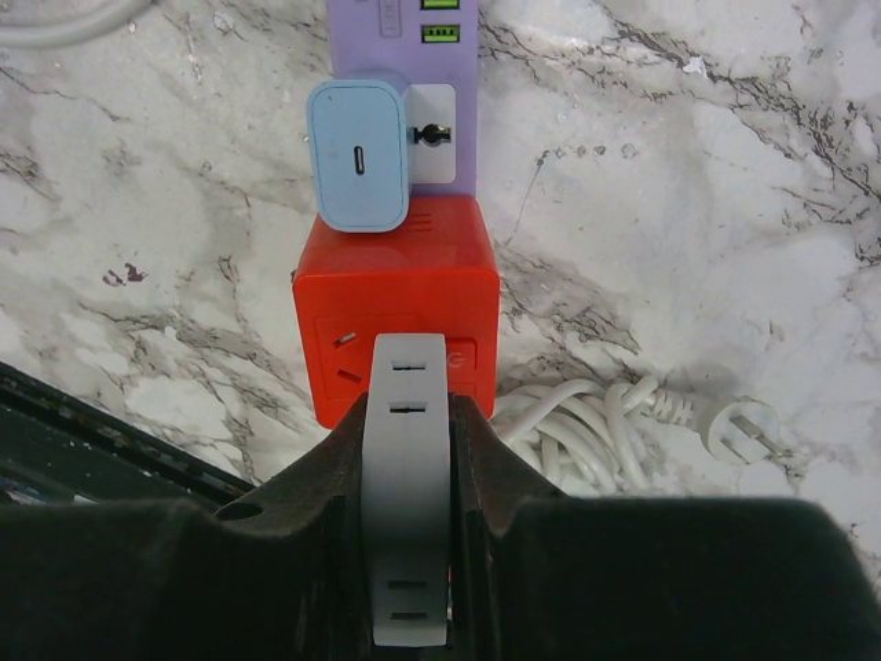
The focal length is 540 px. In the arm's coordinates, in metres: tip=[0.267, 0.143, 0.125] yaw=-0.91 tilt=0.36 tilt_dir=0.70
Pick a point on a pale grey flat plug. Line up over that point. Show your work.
Pale grey flat plug: pixel (409, 523)
Going straight down, the gripper lands at: (423, 405)
Gap right in the image ≈ 0.001 m
Gap up in the image ≈ 0.014 m (measured in the arm's xy plane; from this camera angle, the point appears below the landing spot)
Image right, in the arm's axes = (cos(yaw), sin(yaw)) = (cos(-0.91), sin(-0.91)) = (0.614, -0.790)
Image up, in the arm's axes = (-sin(yaw), cos(yaw)) = (0.790, 0.614)
Move = gap right · image right + gap up · image up = 0.001 · (0.614, -0.790) + 0.014 · (0.790, 0.614) = (0.012, 0.008) m
New position = tip + move = (0.267, 0.143) + (0.012, 0.008) = (0.279, 0.151) m
Distance to move = √(0.012² + 0.008²) = 0.014 m
Lined up to begin with (within 0.02 m)? 0.014 < 0.02, so yes
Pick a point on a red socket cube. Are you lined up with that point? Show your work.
Red socket cube: pixel (399, 303)
Going straight down, the gripper lands at: (423, 405)
Gap right in the image ≈ -0.007 m
Gap up in the image ≈ 0.022 m
Image right, in the arm's axes = (cos(yaw), sin(yaw)) = (cos(-0.91), sin(-0.91)) = (0.614, -0.790)
Image up, in the arm's axes = (-sin(yaw), cos(yaw)) = (0.790, 0.614)
Move = gap right · image right + gap up · image up = -0.007 · (0.614, -0.790) + 0.022 · (0.790, 0.614) = (0.013, 0.019) m
New position = tip + move = (0.267, 0.143) + (0.013, 0.019) = (0.280, 0.162) m
Distance to move = √(0.013² + 0.019²) = 0.023 m
Lined up (within 0.02 m)? 0.023 ≥ 0.02, so no
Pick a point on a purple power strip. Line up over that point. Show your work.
Purple power strip: pixel (461, 124)
Going straight down, the gripper lands at: (423, 405)
Gap right in the image ≈ 0.011 m
Gap up in the image ≈ 0.062 m
Image right, in the arm's axes = (cos(yaw), sin(yaw)) = (cos(-0.91), sin(-0.91)) = (0.614, -0.790)
Image up, in the arm's axes = (-sin(yaw), cos(yaw)) = (0.790, 0.614)
Move = gap right · image right + gap up · image up = 0.011 · (0.614, -0.790) + 0.062 · (0.790, 0.614) = (0.056, 0.029) m
New position = tip + move = (0.267, 0.143) + (0.056, 0.029) = (0.323, 0.172) m
Distance to move = √(0.056² + 0.029²) = 0.063 m
Lined up to begin with (within 0.02 m)? 0.063 ≥ 0.02, so no
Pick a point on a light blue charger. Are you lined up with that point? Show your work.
Light blue charger: pixel (361, 153)
Going straight down, the gripper lands at: (423, 405)
Gap right in the image ≈ -0.018 m
Gap up in the image ≈ 0.061 m
Image right, in the arm's axes = (cos(yaw), sin(yaw)) = (cos(-0.91), sin(-0.91)) = (0.614, -0.790)
Image up, in the arm's axes = (-sin(yaw), cos(yaw)) = (0.790, 0.614)
Move = gap right · image right + gap up · image up = -0.018 · (0.614, -0.790) + 0.061 · (0.790, 0.614) = (0.037, 0.052) m
New position = tip + move = (0.267, 0.143) + (0.037, 0.052) = (0.304, 0.195) m
Distance to move = √(0.037² + 0.052²) = 0.064 m
Lined up (within 0.02 m)? 0.064 ≥ 0.02, so no
